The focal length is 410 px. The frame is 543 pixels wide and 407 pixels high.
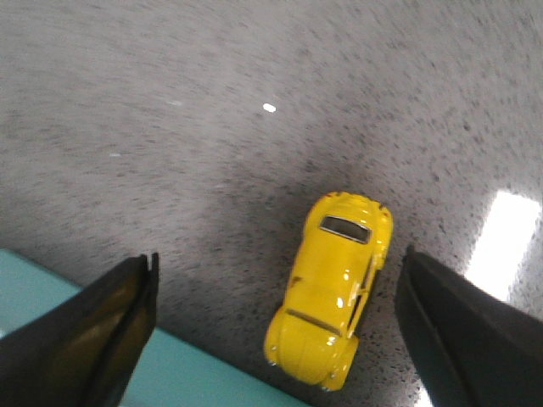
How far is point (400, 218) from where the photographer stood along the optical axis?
0.790 feet

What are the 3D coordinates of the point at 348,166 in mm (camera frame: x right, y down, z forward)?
(46, -11, 253)

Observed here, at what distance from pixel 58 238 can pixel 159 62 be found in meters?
0.15

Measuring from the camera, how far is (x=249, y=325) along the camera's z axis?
0.26 metres

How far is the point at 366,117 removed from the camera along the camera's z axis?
0.25 meters

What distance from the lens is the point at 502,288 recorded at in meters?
0.22

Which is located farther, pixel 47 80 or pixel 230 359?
pixel 47 80

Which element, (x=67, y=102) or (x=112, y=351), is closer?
(x=112, y=351)

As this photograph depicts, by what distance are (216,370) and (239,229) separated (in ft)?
0.27

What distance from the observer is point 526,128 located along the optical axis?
0.745 ft

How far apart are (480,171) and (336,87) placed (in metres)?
0.10

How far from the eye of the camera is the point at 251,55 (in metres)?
0.28

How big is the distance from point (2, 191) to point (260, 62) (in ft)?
0.74

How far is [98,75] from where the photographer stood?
1.045 feet

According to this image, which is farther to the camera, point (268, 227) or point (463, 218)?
point (268, 227)

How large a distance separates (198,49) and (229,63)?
0.090 ft

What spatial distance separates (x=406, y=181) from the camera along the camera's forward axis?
0.24 m

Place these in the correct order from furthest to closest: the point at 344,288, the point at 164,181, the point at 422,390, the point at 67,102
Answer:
the point at 67,102, the point at 164,181, the point at 422,390, the point at 344,288

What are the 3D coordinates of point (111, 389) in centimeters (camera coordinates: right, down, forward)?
(-3.2, 4.0, 8.3)

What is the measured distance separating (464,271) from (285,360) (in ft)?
0.35

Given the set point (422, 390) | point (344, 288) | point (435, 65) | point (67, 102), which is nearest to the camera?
point (344, 288)

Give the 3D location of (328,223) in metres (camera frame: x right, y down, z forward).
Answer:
(0.030, 0.021, 0.223)

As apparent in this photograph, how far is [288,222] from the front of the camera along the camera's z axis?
25.9 cm
